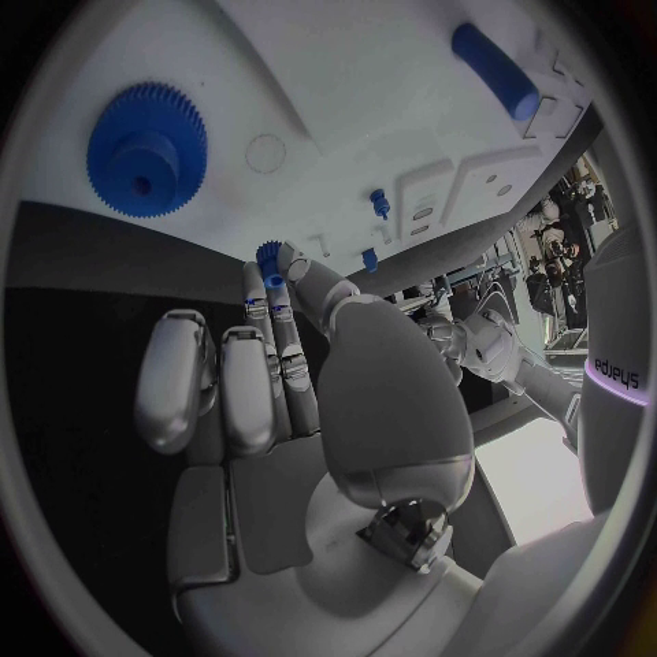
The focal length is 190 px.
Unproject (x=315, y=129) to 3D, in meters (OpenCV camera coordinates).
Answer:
(-0.004, -0.076, 0.069)

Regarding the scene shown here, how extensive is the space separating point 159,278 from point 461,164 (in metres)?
0.305

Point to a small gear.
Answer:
[270,255]

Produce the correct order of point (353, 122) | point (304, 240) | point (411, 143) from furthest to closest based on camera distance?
1. point (304, 240)
2. point (411, 143)
3. point (353, 122)

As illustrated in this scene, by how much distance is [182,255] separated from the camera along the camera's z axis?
0.131 metres

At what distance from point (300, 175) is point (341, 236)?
94 millimetres

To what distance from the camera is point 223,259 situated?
0.164 meters

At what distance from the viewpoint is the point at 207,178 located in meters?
0.081

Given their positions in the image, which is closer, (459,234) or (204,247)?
(204,247)

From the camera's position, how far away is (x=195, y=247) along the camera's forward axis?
0.426ft

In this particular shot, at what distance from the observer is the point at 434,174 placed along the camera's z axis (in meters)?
0.116

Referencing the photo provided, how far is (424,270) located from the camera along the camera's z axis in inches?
17.78

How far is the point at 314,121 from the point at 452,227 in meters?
0.263

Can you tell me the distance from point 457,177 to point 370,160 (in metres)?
0.100

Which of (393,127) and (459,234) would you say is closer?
(393,127)

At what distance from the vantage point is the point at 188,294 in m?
0.199

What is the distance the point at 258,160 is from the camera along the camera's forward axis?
85 millimetres

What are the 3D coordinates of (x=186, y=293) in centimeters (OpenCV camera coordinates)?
(-17.3, -3.5, 19.6)
